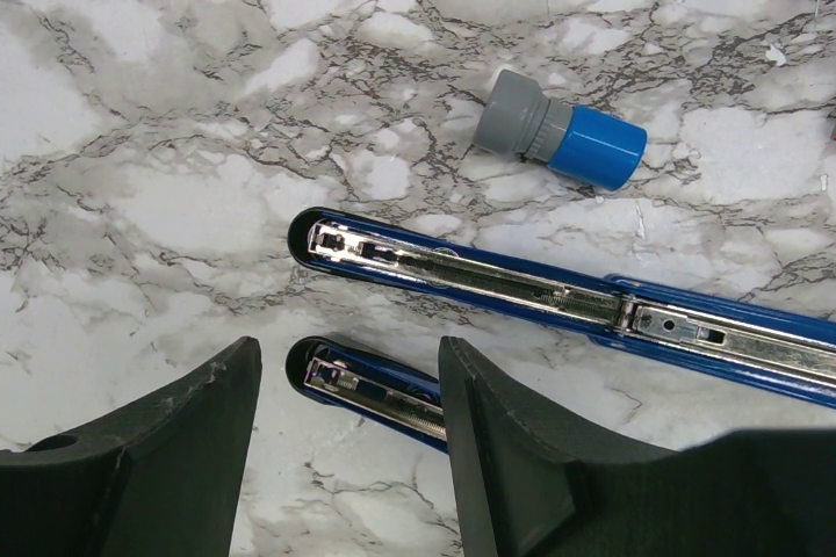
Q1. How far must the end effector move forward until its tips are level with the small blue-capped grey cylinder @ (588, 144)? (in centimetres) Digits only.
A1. 8.7

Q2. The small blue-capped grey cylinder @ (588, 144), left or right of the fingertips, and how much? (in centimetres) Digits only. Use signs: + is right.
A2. 9.2

